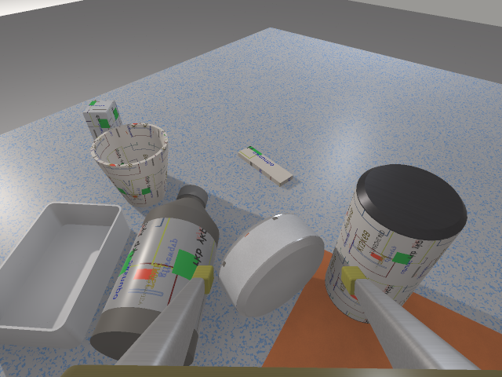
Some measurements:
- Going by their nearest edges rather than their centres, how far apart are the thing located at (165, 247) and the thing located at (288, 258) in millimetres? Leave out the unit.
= 9
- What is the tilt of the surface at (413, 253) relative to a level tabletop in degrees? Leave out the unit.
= 90
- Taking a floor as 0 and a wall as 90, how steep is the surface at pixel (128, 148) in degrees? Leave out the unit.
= 78
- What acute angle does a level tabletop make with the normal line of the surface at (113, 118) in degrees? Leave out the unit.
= 0
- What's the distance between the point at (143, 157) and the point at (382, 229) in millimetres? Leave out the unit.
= 279
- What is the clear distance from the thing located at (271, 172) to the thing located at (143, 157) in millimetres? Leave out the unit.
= 103
